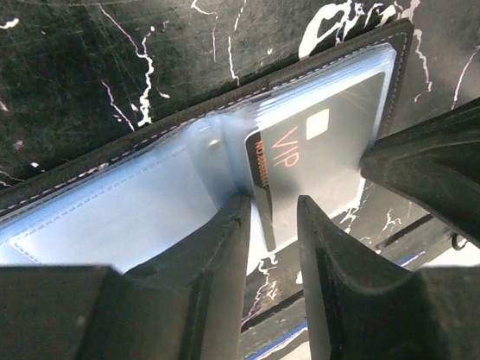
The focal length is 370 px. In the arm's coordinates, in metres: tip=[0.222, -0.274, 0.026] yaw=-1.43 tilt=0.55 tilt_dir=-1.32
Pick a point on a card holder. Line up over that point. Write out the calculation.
Card holder: pixel (107, 221)
Going straight down, the gripper lands at: (271, 200)
Error right in the image ≈ -0.055 m
Error up in the image ≈ 0.029 m (measured parallel to the ground, though from here the point appears below the landing spot)
Image right, in the arm's axes = (cos(yaw), sin(yaw)) = (cos(-1.43), sin(-1.43)) = (0.140, -0.990)
Image up, in the arm's axes = (-sin(yaw), cos(yaw)) = (0.990, 0.140)
Move = error right * image right + error up * image up = -0.055 * (0.140, -0.990) + 0.029 * (0.990, 0.140) = (0.021, 0.059) m
Target = tip + move = (0.222, -0.274) + (0.021, 0.059) = (0.243, -0.215) m
Length of the move = sqrt(0.021^2 + 0.059^2) = 0.063 m
Lined up to begin with (within 0.02 m)? 0.063 >= 0.02, so no
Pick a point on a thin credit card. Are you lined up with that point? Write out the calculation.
Thin credit card: pixel (306, 152)
Going straight down, the gripper lands at: (271, 200)
Error right in the image ≈ 0.013 m
Error up in the image ≈ 0.023 m
Image right, in the arm's axes = (cos(yaw), sin(yaw)) = (cos(-1.43), sin(-1.43)) = (0.140, -0.990)
Image up, in the arm's axes = (-sin(yaw), cos(yaw)) = (0.990, 0.140)
Move = error right * image right + error up * image up = 0.013 * (0.140, -0.990) + 0.023 * (0.990, 0.140) = (0.025, -0.010) m
Target = tip + move = (0.222, -0.274) + (0.025, -0.010) = (0.247, -0.284) m
Length of the move = sqrt(0.025^2 + (-0.010)^2) = 0.027 m
Lined up (within 0.02 m)? 0.027 >= 0.02, so no
